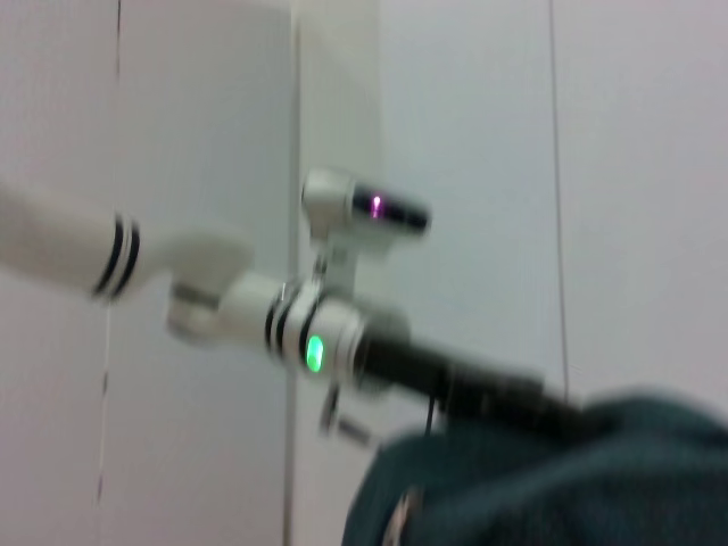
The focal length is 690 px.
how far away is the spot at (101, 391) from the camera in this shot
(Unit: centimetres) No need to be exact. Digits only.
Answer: 134
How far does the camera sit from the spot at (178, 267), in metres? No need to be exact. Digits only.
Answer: 0.52
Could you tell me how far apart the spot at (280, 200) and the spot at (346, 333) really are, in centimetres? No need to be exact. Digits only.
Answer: 110
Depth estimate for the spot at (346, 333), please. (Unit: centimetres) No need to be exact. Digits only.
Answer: 44
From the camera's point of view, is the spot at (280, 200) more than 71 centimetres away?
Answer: Yep
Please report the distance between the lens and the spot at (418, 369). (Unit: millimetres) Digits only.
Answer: 405
